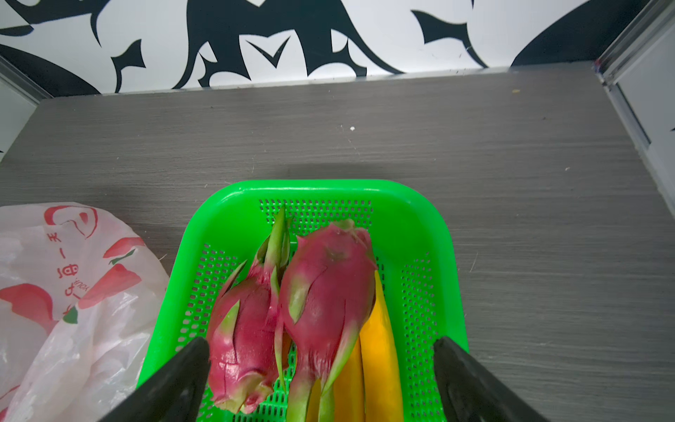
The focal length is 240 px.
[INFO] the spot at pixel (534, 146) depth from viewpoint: 35.1 cm
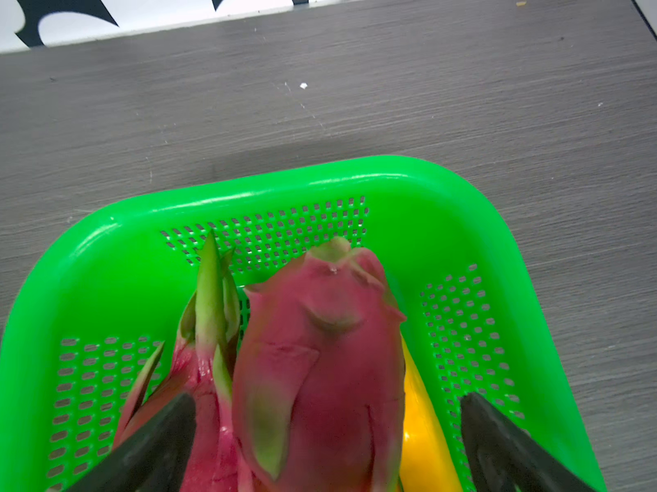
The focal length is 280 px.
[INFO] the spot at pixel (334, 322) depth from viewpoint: 10.9 cm
